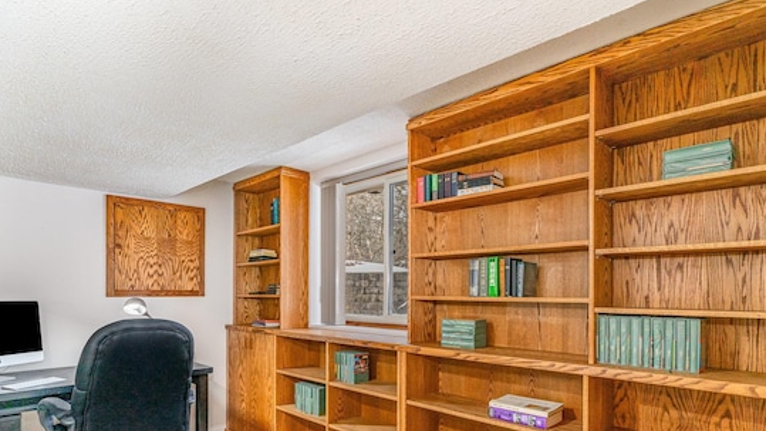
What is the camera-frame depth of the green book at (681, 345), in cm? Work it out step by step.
Edges: (681, 317), (679, 371)
True size parallel to the image plane ≈ 19.5 cm
Size in the image = √((681 - 679)² + (371 - 317)²) = 54 px
Focal length ≈ 450 px
Distance from the camera = focal length × true size / size in the image = 450 × 19.5 / 54 = 162.5 cm
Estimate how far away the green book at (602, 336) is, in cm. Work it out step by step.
Edges: (603, 314), (603, 363)
True size parallel to the image plane ≈ 19.8 cm
Size in the image = 363 - 314 = 49 px
Distance from the camera = focal length × true size / size in the image = 450 × 19.8 / 49 = 181.8 cm
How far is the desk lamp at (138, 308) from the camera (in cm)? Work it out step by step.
Edges: (122, 307), (148, 307)
True size parallel to the image plane ≈ 15.7 cm
Size in the image = 148 - 122 = 26 px
Distance from the camera = focal length × true size / size in the image = 450 × 15.7 / 26 = 271.7 cm
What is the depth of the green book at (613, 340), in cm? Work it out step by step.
Edges: (614, 315), (614, 364)
True size parallel to the image plane ≈ 19.5 cm
Size in the image = 364 - 315 = 49 px
Distance from the camera = focal length × true size / size in the image = 450 × 19.5 / 49 = 179.1 cm
